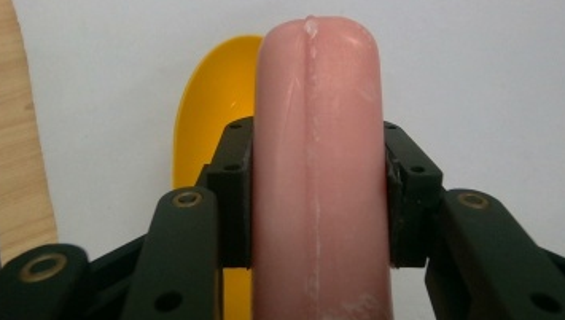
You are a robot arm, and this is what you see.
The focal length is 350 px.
Q: Which is farther out, the spot at pixel column 557, row 59 or the yellow dish at column 209, row 113?
A: spot at pixel column 557, row 59
Q: Which is farther out, the spot at pixel column 245, row 104 or the spot at pixel column 298, row 120?
A: spot at pixel column 245, row 104
Q: Which is farther out, the spot at pixel column 66, row 234 or the spot at pixel column 287, row 255?
A: spot at pixel column 66, row 234
Q: Which is farther out, the spot at pixel column 344, row 2 or the pink sausage at column 319, row 179?
A: spot at pixel column 344, row 2
